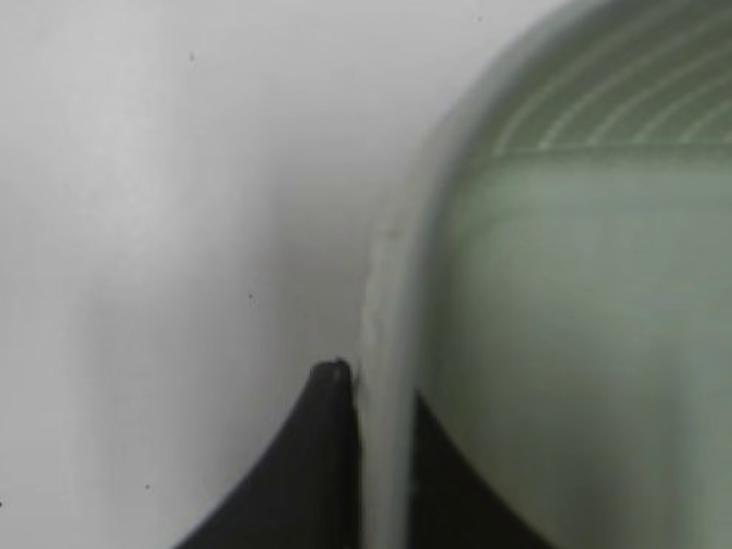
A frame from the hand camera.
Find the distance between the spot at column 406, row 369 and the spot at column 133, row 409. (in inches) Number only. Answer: 3.5
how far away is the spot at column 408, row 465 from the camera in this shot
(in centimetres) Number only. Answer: 8.8
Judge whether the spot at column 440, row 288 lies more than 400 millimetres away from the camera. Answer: no
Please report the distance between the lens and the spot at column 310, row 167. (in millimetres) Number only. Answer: 214
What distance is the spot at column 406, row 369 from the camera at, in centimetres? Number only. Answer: 17.8
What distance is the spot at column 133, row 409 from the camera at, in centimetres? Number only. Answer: 21.8
